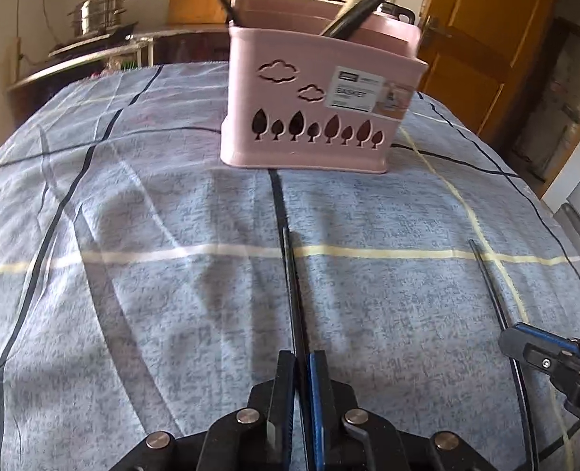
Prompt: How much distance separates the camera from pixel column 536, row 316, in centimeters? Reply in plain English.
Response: Measured from the camera, pixel column 536, row 316 is 16.1 centimeters away.

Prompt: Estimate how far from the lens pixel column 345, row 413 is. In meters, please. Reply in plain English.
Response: The camera sees pixel column 345, row 413 at a depth of 0.075 meters.

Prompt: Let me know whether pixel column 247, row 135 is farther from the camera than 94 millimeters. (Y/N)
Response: Y

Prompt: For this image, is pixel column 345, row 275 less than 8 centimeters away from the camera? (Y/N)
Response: N

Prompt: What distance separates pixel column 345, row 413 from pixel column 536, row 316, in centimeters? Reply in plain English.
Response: The vector from pixel column 345, row 413 to pixel column 536, row 316 has a length of 19.8 centimeters.

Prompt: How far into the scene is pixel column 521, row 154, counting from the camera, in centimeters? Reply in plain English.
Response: From where the picture was taken, pixel column 521, row 154 is about 255.5 centimeters away.

